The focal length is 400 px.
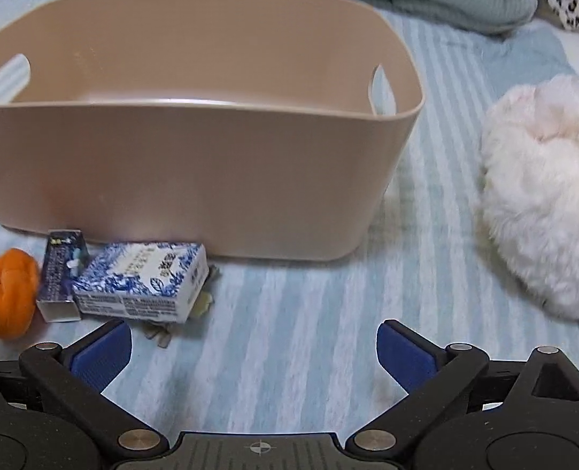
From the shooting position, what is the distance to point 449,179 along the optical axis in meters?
0.320

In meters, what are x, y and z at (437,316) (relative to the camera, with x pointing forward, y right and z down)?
(0.238, 0.094, 0.051)

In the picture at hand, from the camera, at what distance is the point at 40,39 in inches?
10.59

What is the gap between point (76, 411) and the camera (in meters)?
0.061

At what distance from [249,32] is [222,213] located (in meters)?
0.194

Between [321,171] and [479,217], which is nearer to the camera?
[321,171]

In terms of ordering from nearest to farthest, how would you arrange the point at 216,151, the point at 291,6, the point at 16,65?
the point at 216,151
the point at 291,6
the point at 16,65

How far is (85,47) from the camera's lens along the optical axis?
0.309 meters

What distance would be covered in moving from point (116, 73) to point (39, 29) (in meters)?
0.091

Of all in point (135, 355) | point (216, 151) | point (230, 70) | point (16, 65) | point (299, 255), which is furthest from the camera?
point (16, 65)

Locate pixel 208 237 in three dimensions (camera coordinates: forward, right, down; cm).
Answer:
(22.3, -4.6, 0.1)

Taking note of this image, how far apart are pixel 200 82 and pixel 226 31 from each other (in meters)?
0.057

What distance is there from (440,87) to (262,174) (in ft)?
1.148

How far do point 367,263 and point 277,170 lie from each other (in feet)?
0.348

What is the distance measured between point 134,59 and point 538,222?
13.87 inches

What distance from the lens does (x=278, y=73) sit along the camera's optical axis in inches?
13.31

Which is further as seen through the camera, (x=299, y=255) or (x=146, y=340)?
(x=299, y=255)

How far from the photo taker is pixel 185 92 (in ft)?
1.149

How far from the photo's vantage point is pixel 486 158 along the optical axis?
281 mm

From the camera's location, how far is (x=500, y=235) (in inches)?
9.19

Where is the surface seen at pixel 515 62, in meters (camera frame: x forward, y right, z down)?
(0.526, 0.369, -0.275)

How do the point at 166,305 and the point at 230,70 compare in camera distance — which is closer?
the point at 166,305

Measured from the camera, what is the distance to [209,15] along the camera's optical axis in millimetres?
300
